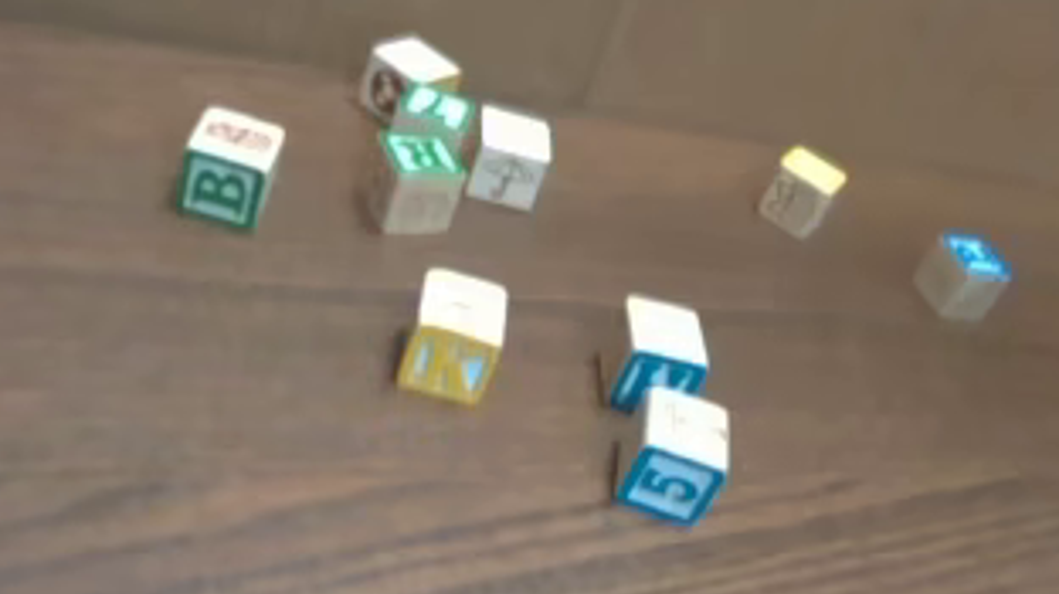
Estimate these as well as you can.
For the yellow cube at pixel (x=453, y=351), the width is 0.029m.
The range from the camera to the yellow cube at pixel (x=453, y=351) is 0.372m.
